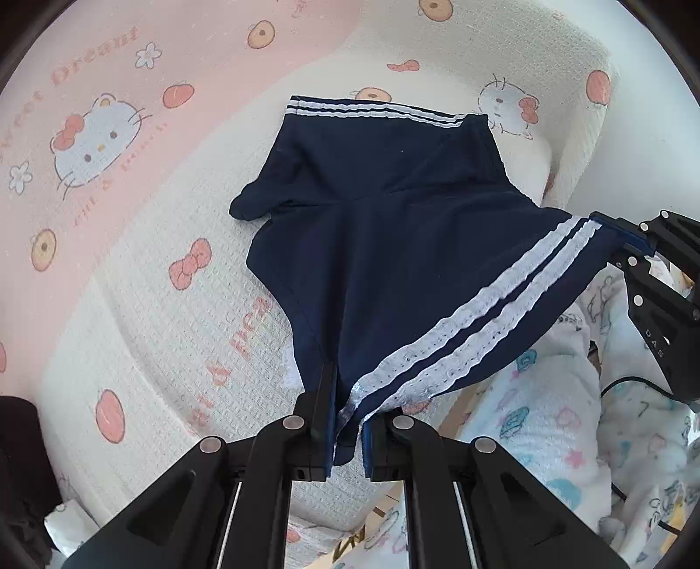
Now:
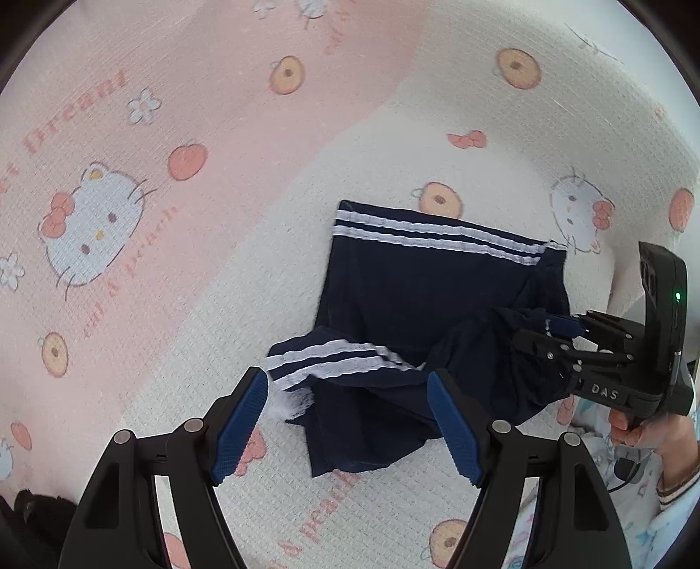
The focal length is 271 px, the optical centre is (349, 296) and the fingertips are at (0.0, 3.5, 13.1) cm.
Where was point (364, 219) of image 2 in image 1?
[309, 104]
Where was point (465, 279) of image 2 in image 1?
[388, 132]
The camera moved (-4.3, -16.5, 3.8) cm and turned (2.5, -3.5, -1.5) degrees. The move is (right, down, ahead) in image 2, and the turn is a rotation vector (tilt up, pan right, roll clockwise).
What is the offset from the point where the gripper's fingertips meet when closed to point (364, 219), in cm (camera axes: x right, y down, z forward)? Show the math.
Match in image 1: (309, 104)
Lens distortion: too large to triangulate
Depth ≈ 26.8 cm
Right of the camera ≈ 1.6 cm
Down from the camera ≈ -7.9 cm
Offset = (right, down, depth) - fingertips = (1.6, -7.9, 26.8) - (0.0, 3.5, 13.1) = (1.6, -11.4, 13.7) cm
Would the fingertips close on that exact spot? no
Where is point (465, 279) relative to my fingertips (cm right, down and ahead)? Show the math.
Match in image 1: (388, 132)
Lens distortion: too large to triangulate
Depth ≈ 24.5 cm
Right of the camera ≈ 11.3 cm
Down from the camera ≈ -1.7 cm
Offset = (right, down, depth) - fingertips = (11.3, -1.7, 24.5) - (0.0, 3.5, 13.1) = (11.3, -5.2, 11.4) cm
Would the fingertips close on that exact spot? no
